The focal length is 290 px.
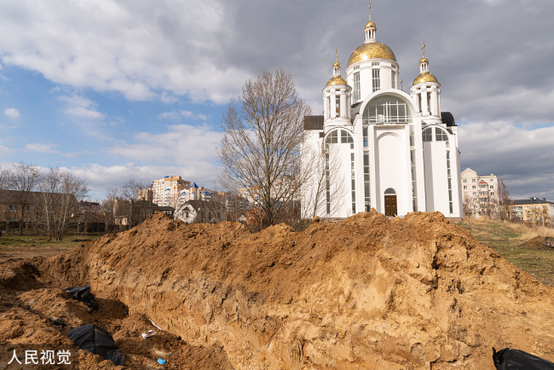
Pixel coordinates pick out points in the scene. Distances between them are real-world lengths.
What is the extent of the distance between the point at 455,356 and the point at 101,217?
175 ft

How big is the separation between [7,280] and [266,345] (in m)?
8.31

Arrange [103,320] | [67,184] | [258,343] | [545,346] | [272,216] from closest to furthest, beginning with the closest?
[545,346] < [258,343] < [103,320] < [272,216] < [67,184]

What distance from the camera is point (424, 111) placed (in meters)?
33.3

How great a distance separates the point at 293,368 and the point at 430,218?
9.58 feet

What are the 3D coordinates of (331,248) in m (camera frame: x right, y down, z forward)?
(0.85, 0.99, 4.54)

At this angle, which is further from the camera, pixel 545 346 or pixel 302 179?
pixel 302 179

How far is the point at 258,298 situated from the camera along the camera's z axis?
15.1ft

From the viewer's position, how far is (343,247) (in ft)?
14.5

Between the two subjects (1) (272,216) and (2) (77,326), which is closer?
(2) (77,326)

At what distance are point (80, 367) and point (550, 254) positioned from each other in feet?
65.3

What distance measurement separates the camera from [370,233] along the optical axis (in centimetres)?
441

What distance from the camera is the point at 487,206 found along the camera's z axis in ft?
203

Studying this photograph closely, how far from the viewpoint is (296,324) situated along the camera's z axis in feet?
13.3

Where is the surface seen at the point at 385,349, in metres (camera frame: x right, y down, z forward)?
(1.26, 1.91, 3.36)

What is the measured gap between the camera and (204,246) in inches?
259

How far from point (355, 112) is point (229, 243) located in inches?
1246

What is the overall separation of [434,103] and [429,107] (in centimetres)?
83

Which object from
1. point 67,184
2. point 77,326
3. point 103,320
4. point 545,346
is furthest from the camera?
point 67,184

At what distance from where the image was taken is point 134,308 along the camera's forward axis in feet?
22.7

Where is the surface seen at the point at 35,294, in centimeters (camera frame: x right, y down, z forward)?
(-532, 241, 639)

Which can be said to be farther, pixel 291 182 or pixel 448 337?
pixel 291 182

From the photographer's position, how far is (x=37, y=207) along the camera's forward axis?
30.8 metres
